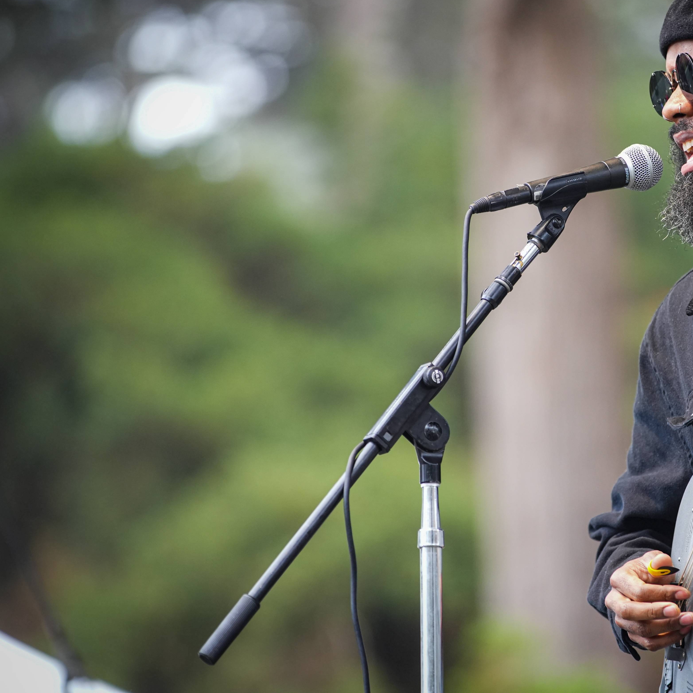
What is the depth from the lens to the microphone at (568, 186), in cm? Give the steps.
Edge pixels: (473, 213), (654, 149)
Actual span across the view ≈ 21.0 cm
Span in pixels = √((654 - 473)² + (213 - 149)²) = 192 px
Focal length ≈ 4550 px
Distance = focal length · actual span / span in pixels = 4550 · 21.0 / 192 = 497.7 cm
